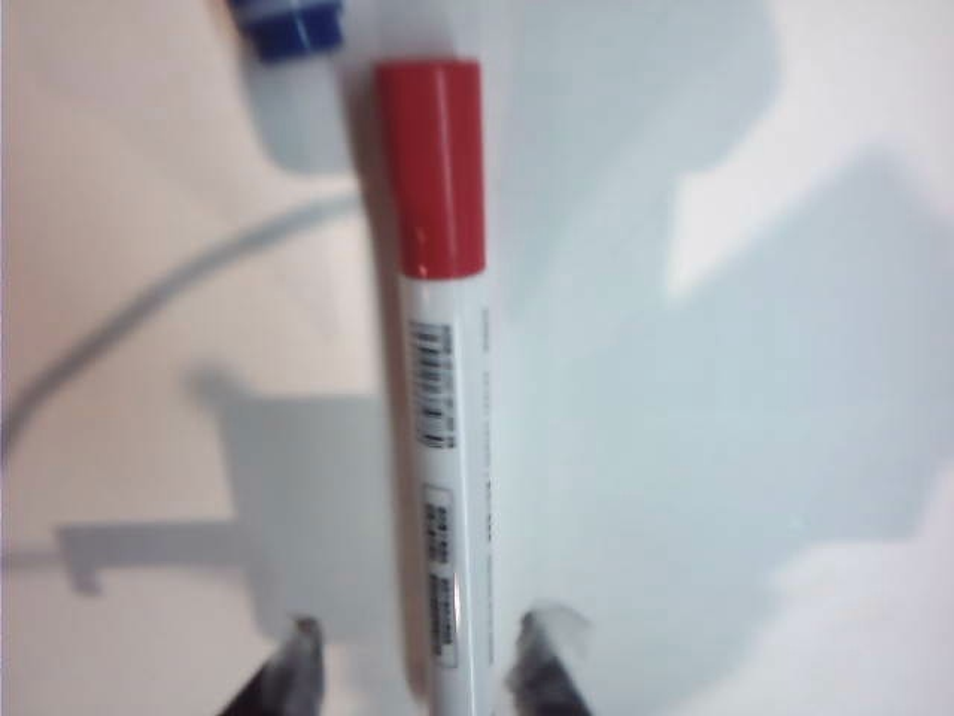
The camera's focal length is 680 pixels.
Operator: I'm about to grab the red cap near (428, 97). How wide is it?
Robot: Looks like 0.5in.
